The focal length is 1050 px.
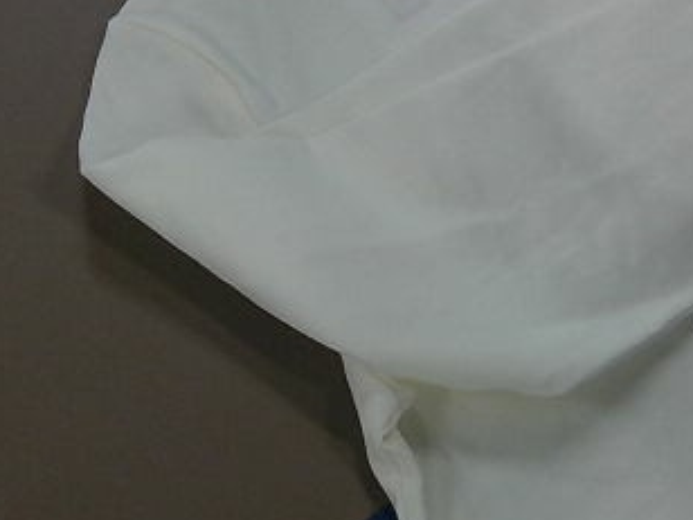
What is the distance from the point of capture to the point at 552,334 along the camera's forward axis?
411mm

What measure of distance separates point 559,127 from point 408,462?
16.0cm

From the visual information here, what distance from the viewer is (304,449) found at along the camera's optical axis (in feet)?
1.284

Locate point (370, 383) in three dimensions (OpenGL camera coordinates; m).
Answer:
(0.009, -0.047, -0.401)

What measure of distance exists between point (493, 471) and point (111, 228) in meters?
0.179

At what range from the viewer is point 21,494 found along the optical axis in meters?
0.376

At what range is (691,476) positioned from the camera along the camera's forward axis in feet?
1.296

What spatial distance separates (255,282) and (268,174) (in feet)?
0.161

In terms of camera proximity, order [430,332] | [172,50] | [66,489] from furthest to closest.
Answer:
[172,50], [430,332], [66,489]

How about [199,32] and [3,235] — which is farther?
[199,32]

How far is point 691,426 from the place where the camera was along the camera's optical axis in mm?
403

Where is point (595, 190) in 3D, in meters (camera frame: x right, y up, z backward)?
(0.102, 0.028, -0.439)

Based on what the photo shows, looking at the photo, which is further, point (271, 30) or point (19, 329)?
point (271, 30)

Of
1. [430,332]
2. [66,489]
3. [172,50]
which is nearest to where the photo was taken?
[66,489]

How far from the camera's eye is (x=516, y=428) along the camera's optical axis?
1.303ft

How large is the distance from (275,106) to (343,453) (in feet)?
0.498

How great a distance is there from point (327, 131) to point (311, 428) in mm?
128

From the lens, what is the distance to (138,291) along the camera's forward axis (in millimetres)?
412

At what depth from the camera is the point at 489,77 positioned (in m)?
0.460

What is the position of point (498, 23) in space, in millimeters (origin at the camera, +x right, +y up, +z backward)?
(67, 104, -472)

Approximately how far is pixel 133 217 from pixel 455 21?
169 mm

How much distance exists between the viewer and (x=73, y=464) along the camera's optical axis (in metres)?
0.382

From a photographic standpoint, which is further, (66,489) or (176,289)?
(176,289)
